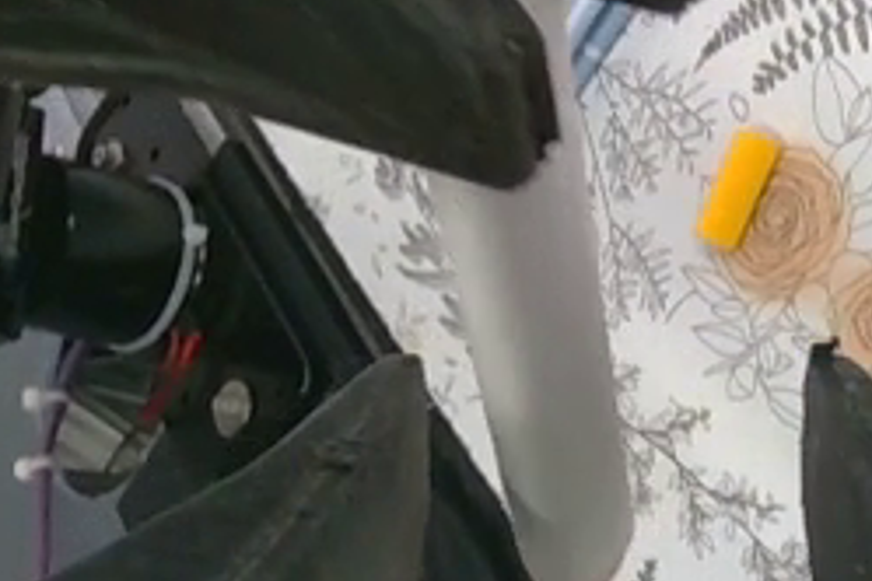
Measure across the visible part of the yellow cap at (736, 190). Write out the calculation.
Physical size ≈ 3.0 cm
Edges: (713, 242), (762, 133)
Size in pixels = √((762 − 713)² + (242 − 133)²) = 120 px
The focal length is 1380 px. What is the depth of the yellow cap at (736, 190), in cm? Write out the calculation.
Distance from the camera = focal length × physical size / size in pixels = 1380 × 3.0 / 120 = 34.5 cm
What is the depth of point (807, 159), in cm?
34.9
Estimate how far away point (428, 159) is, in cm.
9.2
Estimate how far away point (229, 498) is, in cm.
10.2
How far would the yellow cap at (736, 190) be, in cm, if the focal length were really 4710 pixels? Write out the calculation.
Distance from the camera = focal length × physical size / size in pixels = 4710 × 3.0 / 120 = 117.8 cm
